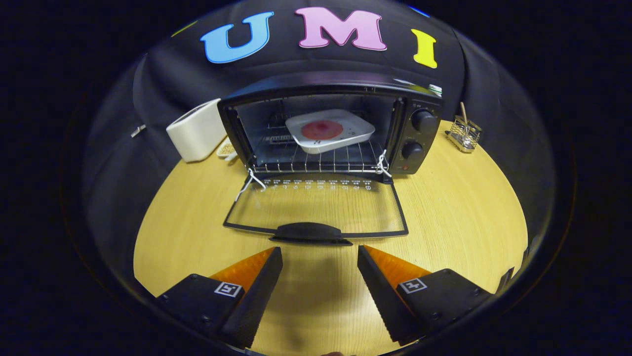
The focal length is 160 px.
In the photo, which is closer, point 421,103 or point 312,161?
point 421,103

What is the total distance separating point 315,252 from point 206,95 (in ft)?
2.55

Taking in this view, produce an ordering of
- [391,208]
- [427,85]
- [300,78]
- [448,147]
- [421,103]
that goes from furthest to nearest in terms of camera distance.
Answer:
[427,85], [448,147], [391,208], [300,78], [421,103]

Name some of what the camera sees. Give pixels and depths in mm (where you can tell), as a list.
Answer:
- white square plate (330, 129): 273 mm
- bare wooden tabletop (459, 217)

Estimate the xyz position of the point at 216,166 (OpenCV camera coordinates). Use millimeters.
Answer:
(-277, -54, 368)

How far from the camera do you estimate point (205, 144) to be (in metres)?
0.37

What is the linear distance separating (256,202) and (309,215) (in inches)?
4.04

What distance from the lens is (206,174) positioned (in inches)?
13.87

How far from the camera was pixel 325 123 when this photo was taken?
0.950ft

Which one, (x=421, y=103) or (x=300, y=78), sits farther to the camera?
(x=300, y=78)

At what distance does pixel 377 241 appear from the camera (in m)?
0.22

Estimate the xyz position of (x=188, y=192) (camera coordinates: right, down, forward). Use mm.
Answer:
(-335, 24, 313)

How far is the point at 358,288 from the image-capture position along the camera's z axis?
0.546 feet

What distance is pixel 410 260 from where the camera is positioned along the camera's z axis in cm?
18.7

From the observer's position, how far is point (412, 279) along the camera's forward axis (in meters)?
0.07

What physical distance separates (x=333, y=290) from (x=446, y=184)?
322 millimetres

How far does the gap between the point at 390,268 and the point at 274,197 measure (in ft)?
0.77

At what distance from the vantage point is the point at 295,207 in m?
0.26
